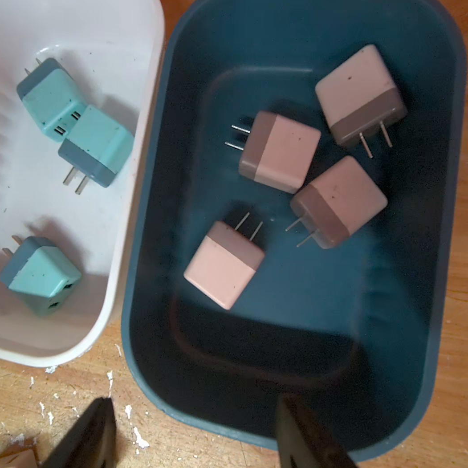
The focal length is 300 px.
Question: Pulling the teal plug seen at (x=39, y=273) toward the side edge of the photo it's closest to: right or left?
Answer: left

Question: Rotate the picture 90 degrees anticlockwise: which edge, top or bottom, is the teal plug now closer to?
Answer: bottom

